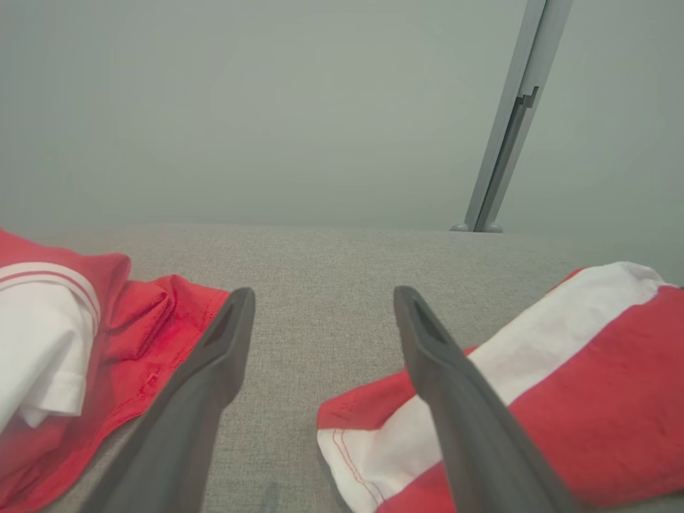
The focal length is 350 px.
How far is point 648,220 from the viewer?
0.771 meters

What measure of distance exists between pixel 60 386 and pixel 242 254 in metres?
0.197

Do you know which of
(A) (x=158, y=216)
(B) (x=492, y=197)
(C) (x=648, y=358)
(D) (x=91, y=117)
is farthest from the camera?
(B) (x=492, y=197)

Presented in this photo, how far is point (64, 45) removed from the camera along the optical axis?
0.501 m

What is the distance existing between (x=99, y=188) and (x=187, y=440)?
703mm

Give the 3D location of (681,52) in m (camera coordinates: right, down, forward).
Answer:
(0.588, -0.355, 0.601)

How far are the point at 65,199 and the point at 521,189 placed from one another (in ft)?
2.852

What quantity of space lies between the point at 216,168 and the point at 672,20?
31.86 inches

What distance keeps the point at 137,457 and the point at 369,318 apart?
215 mm

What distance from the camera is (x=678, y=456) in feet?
0.449

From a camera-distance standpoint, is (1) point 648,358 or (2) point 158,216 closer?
(1) point 648,358

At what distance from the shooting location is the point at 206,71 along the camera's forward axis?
547 mm

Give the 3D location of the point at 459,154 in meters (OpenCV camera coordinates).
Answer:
(0.219, -0.188, 0.664)

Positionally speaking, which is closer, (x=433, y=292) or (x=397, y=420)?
(x=397, y=420)

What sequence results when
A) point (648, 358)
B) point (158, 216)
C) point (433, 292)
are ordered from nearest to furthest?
1. point (648, 358)
2. point (433, 292)
3. point (158, 216)

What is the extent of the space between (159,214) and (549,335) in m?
0.659

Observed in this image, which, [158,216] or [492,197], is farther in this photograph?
[492,197]

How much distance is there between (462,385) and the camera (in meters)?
0.072

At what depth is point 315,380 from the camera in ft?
0.692

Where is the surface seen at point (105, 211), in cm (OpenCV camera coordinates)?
(-43.8, -8.3, 63.6)

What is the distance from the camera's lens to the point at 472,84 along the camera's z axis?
60.4 centimetres

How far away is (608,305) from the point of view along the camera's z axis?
0.625 feet

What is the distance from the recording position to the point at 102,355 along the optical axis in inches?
7.84
